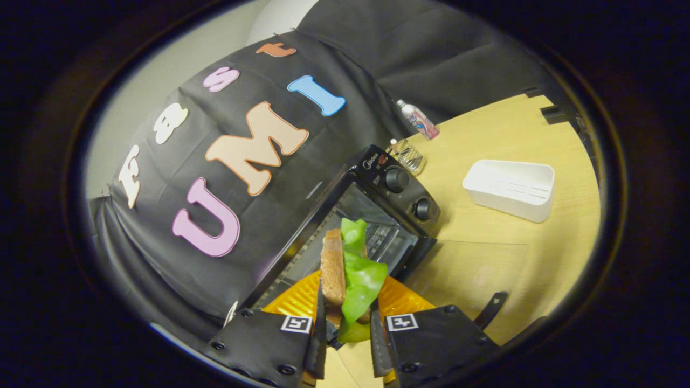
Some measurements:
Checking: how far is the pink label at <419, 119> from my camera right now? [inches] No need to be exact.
19 in.

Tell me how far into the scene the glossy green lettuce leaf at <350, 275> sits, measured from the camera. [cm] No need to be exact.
10 cm.

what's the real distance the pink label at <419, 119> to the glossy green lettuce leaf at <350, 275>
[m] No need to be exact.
0.58 m.

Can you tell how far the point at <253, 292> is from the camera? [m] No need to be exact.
0.14 m.

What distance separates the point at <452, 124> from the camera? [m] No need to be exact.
0.50 m.

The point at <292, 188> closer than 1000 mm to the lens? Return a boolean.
True

